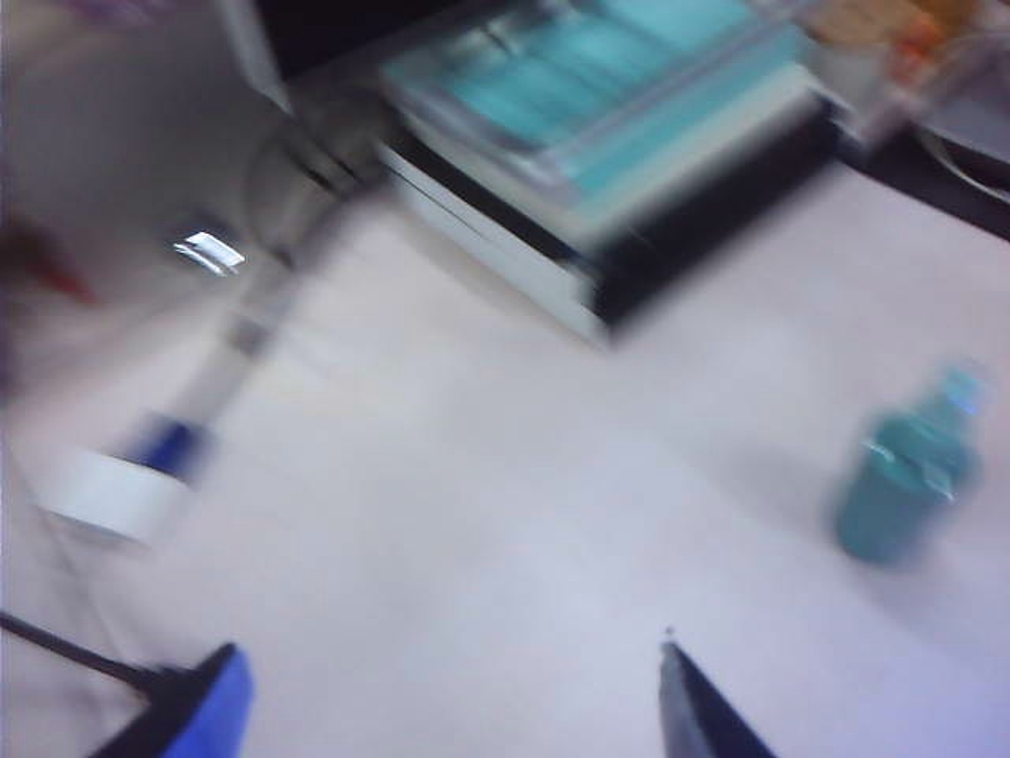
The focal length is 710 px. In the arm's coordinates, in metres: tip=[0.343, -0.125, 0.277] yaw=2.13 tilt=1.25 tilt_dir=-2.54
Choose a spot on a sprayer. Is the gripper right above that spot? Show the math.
Sprayer: pixel (903, 484)
Spot straight below the gripper: below the picture
Gap right in the picture ≈ 0.158 m
Gap up in the picture ≈ 0.149 m
Picture right, in the arm's axes = (cos(yaw), sin(yaw)) = (cos(2.13), sin(2.13)) = (-0.531, 0.848)
Picture up, in the arm's axes = (-sin(yaw), cos(yaw)) = (-0.848, -0.531)
Move = gap right * picture right + gap up * picture up = 0.158 * (-0.531, 0.848) + 0.149 * (-0.848, -0.531) = (-0.210, 0.055) m
Target = tip + move = (0.343, -0.125) + (-0.210, 0.055) = (0.133, -0.070) m
Distance to move = sqrt((-0.210)^2 + 0.055^2) = 0.217 m
Lined up (within 0.02 m)? 0.217 >= 0.02, so no
